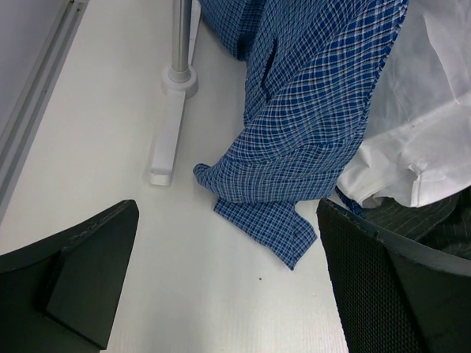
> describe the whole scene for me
A blue checked cloth hangs down onto a white surface, with a crumpled white plastic-like sheet and some dark material to its right. A slim metal post on a white foot stands to the left of the cloth. Two dark gripper fingers reach in from the bottom corners.
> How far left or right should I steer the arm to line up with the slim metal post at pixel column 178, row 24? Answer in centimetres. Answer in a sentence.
It comes to 5.9 centimeters to the left.
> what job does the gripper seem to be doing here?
It seems to be getting ready to grab or handle the hanging fabric.
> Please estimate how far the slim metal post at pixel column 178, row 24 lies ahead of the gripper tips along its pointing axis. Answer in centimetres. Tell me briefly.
Approx. 31.1 centimeters.
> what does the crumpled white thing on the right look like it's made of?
Thin plastic, like a bag
